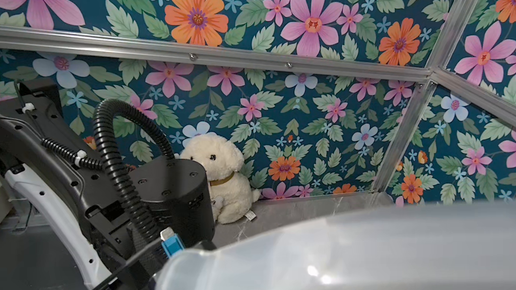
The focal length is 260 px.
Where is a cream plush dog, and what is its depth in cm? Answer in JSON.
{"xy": [209, 148], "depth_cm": 64.2}
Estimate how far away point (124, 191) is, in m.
0.147
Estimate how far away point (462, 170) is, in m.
0.687
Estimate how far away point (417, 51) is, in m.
0.707
